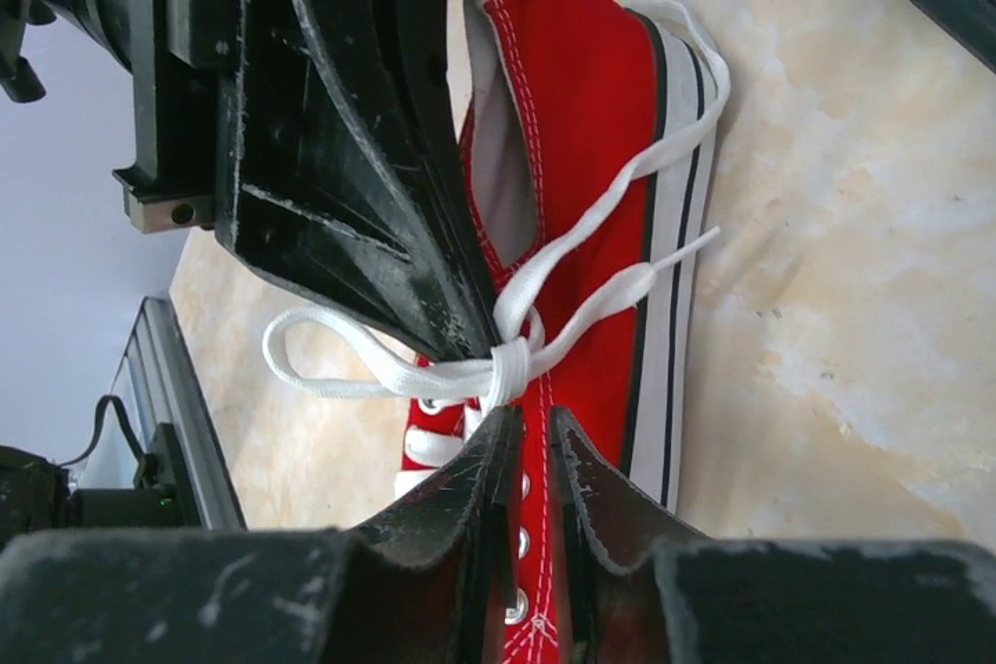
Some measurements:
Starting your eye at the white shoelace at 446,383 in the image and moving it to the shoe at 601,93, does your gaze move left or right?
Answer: right
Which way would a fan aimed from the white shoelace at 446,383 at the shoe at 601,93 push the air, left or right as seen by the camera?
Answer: right
